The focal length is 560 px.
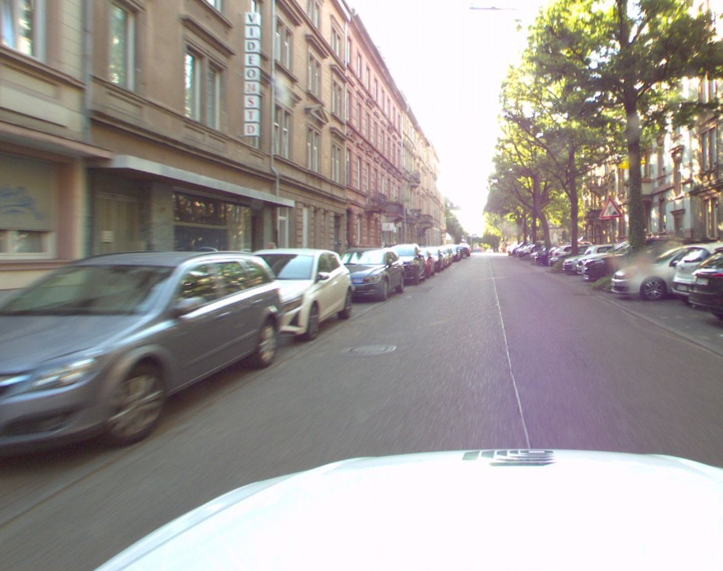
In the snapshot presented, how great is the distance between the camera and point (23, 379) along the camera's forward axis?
179 inches

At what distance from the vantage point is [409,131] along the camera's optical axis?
5864 centimetres

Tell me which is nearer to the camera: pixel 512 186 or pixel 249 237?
pixel 249 237

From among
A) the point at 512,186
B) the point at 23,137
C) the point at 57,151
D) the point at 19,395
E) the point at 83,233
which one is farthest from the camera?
the point at 512,186

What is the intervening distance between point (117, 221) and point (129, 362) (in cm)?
1024

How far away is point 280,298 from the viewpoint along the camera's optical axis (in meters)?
8.24

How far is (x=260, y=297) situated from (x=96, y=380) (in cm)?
303

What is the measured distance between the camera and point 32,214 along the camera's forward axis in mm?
12101

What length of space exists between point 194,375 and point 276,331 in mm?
2137

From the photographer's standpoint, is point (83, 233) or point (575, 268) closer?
point (83, 233)

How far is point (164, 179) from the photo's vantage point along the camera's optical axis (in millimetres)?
14657

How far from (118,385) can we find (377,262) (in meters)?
11.9

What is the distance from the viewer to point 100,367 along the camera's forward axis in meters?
4.78

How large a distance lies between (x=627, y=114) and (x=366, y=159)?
2435cm

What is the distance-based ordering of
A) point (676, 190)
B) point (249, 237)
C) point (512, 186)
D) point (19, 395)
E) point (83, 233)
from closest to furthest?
point (19, 395)
point (83, 233)
point (249, 237)
point (676, 190)
point (512, 186)

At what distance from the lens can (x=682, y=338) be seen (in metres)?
8.07

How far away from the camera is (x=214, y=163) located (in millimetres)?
17972

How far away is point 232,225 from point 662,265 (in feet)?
45.9

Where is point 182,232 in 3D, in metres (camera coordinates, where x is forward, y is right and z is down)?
(17.62, -4.82, -1.58)

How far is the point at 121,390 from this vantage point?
488cm

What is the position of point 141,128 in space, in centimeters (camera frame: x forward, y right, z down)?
(1417, -478, -361)

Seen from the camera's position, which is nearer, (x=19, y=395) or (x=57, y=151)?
(x=19, y=395)

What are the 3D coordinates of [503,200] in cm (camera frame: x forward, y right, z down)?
(6292, 1679, -978)
